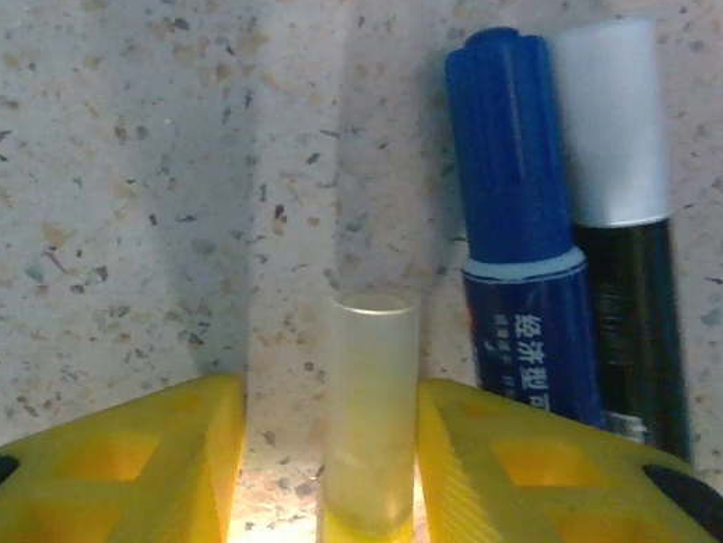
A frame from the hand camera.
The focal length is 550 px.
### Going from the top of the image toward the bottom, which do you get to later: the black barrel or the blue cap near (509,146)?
The black barrel

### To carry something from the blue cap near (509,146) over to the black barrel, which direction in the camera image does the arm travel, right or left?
Right

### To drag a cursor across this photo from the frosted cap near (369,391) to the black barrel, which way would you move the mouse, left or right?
Right

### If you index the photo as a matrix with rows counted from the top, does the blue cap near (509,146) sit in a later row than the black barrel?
No

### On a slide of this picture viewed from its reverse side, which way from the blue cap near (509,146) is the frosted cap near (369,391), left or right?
Right

